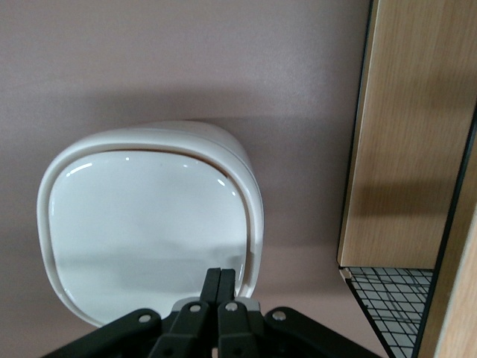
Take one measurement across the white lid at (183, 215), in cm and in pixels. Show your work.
Physical size ~ 13.0 cm
Edge pixels: (40, 239), (261, 203)
Size in the image = sqrt((261 - 40)**2 + (239 - 203)**2) = 224 px
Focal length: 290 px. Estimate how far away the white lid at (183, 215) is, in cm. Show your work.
Distance = focal length * physical size / size in the image = 290 * 13.0 / 224 = 16.8 cm
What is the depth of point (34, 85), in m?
0.274
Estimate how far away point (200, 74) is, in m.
0.272
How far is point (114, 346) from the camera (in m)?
0.089
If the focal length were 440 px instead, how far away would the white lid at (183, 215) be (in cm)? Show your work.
Distance = focal length * physical size / size in the image = 440 * 13.0 / 224 = 25.5 cm
